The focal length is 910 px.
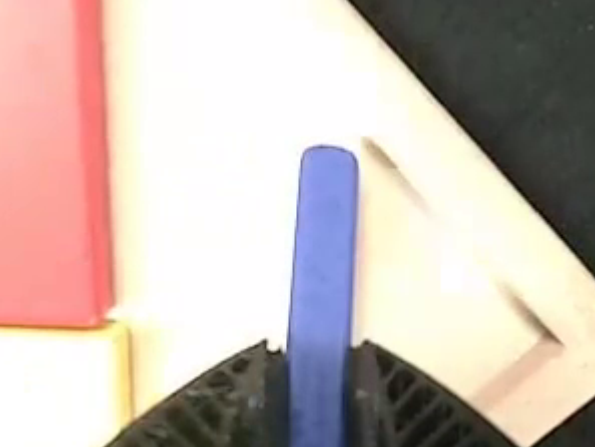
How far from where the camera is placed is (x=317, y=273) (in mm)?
137

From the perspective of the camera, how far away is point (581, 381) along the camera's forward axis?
6.02 inches

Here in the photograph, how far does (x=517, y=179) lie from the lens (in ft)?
0.491

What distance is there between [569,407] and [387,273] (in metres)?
0.040

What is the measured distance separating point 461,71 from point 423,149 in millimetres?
14

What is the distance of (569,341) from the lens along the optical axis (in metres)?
0.151

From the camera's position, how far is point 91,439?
0.163 metres

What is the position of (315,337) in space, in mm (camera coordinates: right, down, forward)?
(3, 17, 134)

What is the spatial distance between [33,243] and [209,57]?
1.64 inches

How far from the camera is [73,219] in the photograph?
151 millimetres

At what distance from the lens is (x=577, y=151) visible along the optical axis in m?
0.148

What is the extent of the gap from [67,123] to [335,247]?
0.153ft

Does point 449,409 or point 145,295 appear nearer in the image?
point 449,409

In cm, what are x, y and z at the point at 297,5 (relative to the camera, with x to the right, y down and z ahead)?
(0.0, -3.3, 13.8)

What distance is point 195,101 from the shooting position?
0.488 ft

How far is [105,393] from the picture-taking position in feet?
0.528

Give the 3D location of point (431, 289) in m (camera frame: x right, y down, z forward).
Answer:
(0.023, 0.011, 0.154)

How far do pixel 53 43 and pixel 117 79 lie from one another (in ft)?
0.037

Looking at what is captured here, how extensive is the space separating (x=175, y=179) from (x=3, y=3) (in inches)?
1.44

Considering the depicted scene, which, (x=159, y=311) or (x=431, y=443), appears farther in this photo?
(x=159, y=311)
